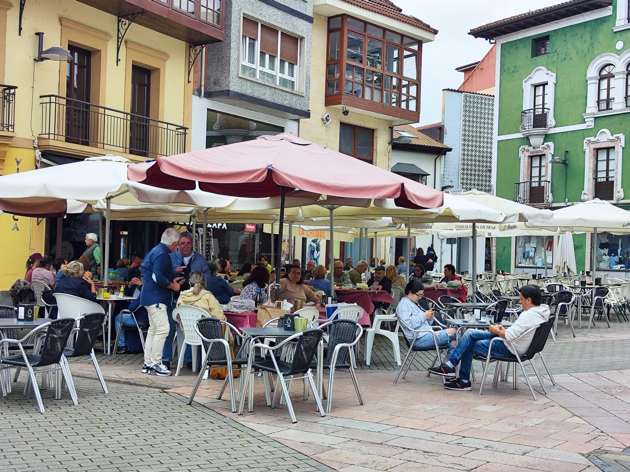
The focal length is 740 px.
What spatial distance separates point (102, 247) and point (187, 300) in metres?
8.77

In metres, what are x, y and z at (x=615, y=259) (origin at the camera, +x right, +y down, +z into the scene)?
(13.25, 1.04, 32.81)

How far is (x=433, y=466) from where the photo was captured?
5.64 metres

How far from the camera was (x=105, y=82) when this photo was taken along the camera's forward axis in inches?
751

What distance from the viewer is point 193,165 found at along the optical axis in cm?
835

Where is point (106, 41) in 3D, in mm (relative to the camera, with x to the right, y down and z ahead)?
(-5338, -4998, 19062)

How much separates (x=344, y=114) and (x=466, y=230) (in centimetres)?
787

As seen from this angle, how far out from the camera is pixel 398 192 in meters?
8.54

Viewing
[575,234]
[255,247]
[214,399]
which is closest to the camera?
[214,399]

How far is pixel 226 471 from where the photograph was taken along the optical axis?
539 centimetres

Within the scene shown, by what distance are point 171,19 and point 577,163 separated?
72.7 ft

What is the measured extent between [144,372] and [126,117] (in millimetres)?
11465

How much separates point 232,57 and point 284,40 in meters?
3.03

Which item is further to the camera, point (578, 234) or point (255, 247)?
point (578, 234)

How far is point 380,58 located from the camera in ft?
89.9

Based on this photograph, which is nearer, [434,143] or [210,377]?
[210,377]

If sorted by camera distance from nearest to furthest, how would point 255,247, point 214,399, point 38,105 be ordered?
point 214,399
point 38,105
point 255,247

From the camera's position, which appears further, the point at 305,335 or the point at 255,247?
the point at 255,247

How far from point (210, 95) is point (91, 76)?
389 centimetres

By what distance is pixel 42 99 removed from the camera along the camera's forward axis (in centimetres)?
1733

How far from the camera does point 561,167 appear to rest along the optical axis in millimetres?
35281

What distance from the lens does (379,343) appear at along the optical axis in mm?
13867

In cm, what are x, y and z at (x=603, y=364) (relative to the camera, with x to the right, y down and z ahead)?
(443, 199, 1144)
